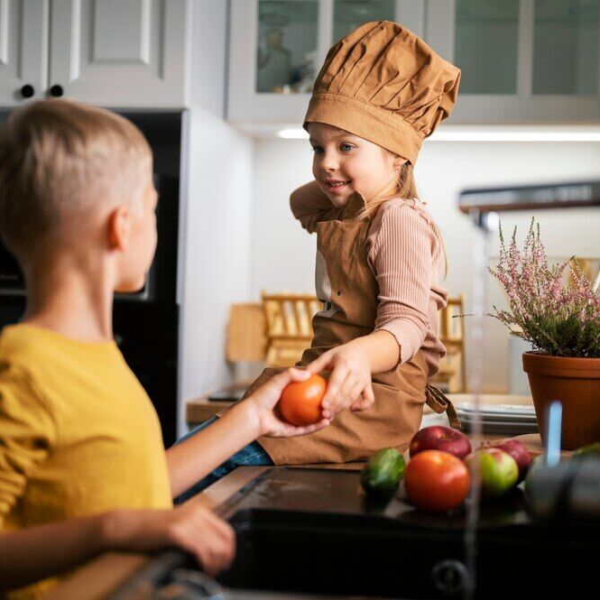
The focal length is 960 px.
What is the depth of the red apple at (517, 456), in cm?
113.7
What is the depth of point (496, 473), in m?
1.058
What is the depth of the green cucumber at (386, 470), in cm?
107.4
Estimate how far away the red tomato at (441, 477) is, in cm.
102.0
